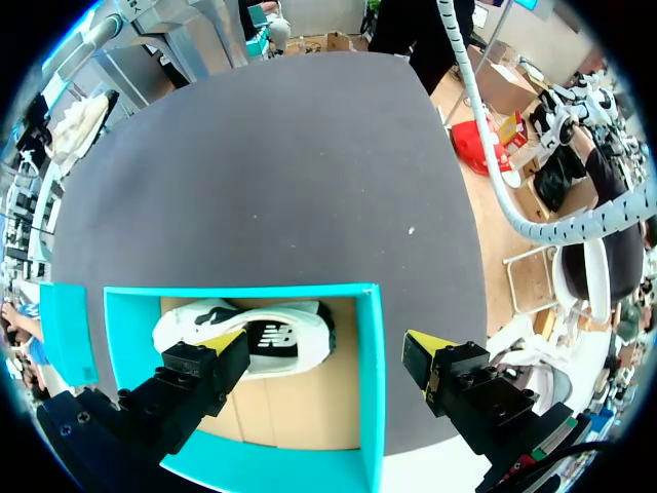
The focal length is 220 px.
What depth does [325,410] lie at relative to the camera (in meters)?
0.279

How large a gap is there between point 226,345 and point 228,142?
42.8 cm

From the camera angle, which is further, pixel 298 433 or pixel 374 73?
pixel 374 73

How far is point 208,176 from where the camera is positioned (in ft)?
1.189

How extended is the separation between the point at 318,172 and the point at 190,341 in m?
0.328

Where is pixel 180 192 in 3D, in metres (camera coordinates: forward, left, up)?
(0.359, 0.300, 0.121)

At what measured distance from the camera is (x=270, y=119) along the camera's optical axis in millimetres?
382

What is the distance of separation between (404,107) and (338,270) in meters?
0.385

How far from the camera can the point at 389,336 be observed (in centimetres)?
30.2

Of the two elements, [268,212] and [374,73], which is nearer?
[268,212]

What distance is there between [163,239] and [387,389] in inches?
19.23

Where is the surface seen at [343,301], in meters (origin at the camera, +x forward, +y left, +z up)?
(0.310, -0.024, -0.073)

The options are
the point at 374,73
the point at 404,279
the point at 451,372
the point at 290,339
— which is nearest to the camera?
the point at 451,372

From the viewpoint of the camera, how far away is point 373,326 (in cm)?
18.0

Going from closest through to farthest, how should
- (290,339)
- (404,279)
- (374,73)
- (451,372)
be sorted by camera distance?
(451,372) < (290,339) < (404,279) < (374,73)

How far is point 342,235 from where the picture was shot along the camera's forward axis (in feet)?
1.090

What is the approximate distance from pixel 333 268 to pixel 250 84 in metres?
0.507

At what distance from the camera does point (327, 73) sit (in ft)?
1.342

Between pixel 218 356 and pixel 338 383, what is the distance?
0.904 ft

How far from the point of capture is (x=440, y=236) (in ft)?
1.075

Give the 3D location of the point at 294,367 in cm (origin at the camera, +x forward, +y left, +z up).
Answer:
(20.7, 3.5, -12.3)

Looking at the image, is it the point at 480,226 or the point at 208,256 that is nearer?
the point at 208,256

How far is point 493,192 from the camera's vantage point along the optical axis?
3.775 feet
